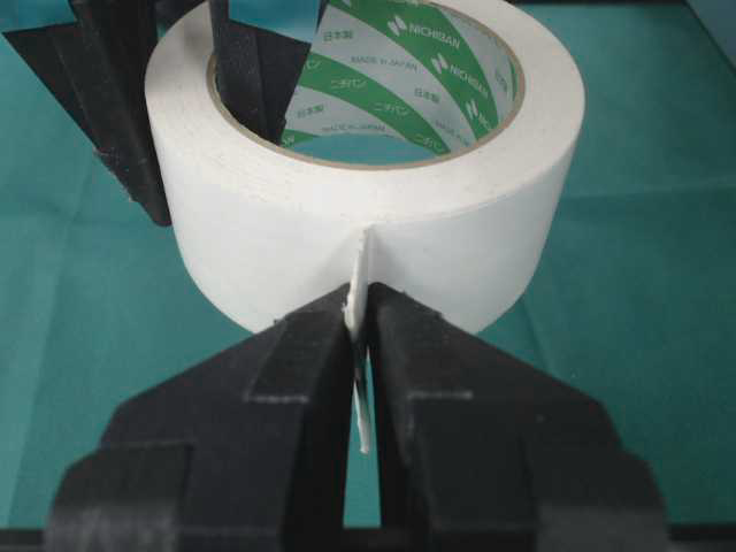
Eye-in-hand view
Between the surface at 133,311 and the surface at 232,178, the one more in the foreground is the surface at 232,178.
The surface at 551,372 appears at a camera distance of 10.2 centimeters.
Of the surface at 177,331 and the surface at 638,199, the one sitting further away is the surface at 638,199.
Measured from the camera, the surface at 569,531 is 7.9 centimeters away.
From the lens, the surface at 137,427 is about 8.4 centimeters away.
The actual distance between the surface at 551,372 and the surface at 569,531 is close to 2.7 centimeters.
